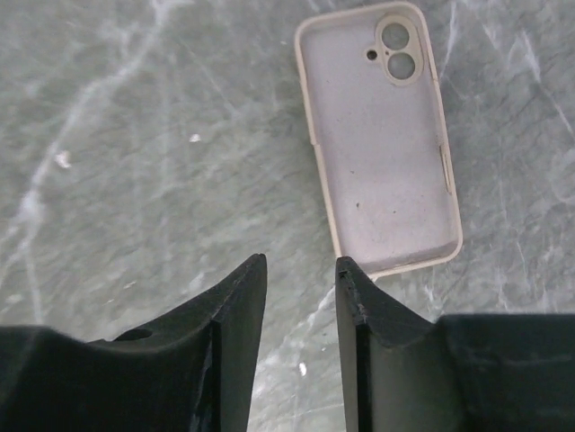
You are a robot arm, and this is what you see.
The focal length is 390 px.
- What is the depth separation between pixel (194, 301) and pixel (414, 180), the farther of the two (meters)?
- 0.133 m.
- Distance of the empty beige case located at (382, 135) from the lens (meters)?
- 0.230 m.
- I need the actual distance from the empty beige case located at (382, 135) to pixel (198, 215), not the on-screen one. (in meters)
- 0.119 m.
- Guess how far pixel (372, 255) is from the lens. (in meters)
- 0.235 m.
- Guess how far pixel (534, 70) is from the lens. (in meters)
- 0.226 m.
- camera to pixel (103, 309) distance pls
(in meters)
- 0.239 m.
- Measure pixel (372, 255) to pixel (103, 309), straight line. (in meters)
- 0.164 m.
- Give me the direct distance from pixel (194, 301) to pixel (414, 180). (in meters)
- 0.172 m.
